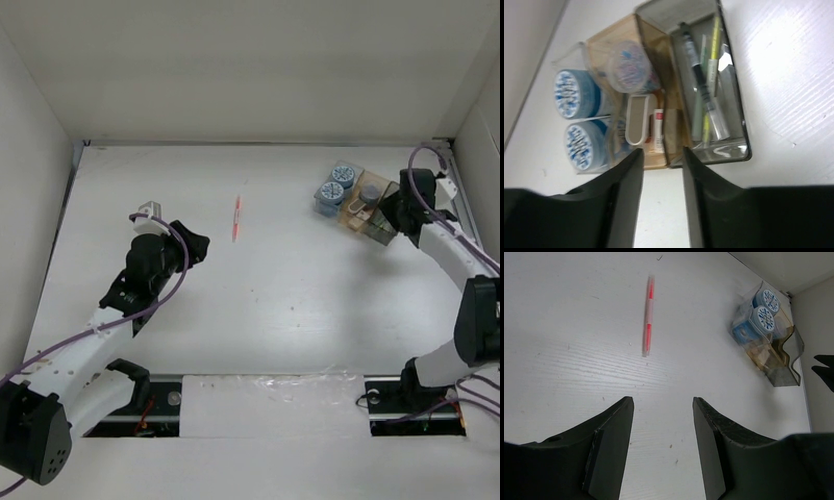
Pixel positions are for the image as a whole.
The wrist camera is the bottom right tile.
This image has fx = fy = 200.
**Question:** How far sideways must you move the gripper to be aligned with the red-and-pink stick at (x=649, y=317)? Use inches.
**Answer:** left 1.1 in

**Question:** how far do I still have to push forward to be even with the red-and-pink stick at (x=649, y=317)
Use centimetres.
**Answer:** 21.1 cm

